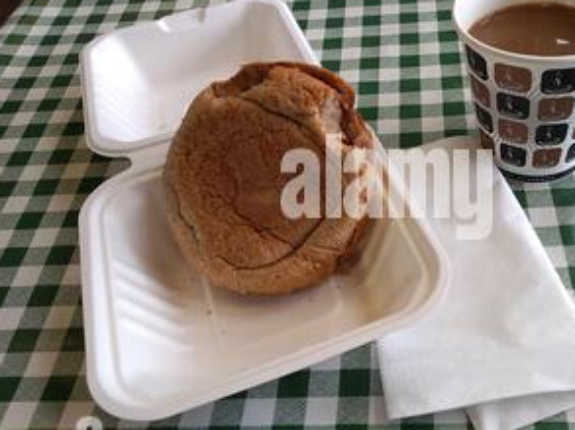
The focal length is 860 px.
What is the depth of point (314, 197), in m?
0.376
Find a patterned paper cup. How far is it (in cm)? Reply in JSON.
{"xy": [542, 87], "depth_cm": 38.2}
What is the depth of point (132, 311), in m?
0.368
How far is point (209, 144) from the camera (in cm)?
38.5
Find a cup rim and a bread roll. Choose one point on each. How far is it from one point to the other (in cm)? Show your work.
Cup rim: at (548, 57), depth ≈ 37.3 cm
Bread roll: at (254, 179), depth ≈ 38.0 cm
Offset in the image plane ≈ 13.9 cm
Depth offset = 38.0 - 37.3 = 0.7 cm
Distance = √(offset in the image plane² + depth offset²) = √(13.9² + 0.7²) = 13.9 cm
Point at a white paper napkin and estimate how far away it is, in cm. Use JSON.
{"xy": [495, 330], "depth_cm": 36.6}
